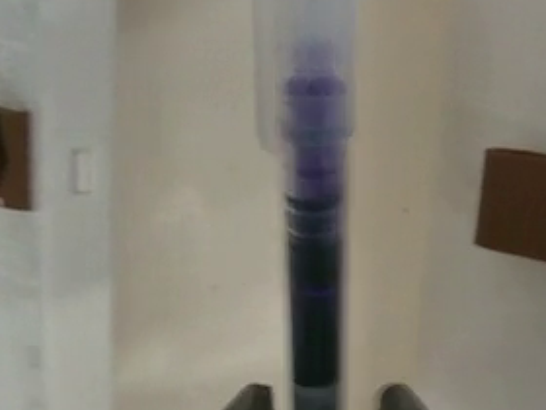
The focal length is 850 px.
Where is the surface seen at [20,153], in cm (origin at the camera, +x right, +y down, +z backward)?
(-5.0, -1.0, -17.4)

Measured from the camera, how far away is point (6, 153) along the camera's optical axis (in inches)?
6.90

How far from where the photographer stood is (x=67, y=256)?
16.9 centimetres

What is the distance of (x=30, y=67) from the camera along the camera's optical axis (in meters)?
0.17

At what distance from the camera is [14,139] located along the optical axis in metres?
0.17

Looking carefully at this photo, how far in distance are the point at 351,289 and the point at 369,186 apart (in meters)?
0.04

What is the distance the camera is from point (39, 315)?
17.2cm

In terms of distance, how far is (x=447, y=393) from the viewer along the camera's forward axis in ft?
0.65

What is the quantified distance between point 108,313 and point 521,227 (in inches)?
3.35

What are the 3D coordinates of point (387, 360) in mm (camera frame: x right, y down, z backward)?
(39, 53, -283)

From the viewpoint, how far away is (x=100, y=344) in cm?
17.5

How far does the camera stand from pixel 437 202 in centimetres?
19.4

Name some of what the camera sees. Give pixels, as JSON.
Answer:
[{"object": "purple pen", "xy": [314, 264]}]

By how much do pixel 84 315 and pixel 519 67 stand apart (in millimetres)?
102
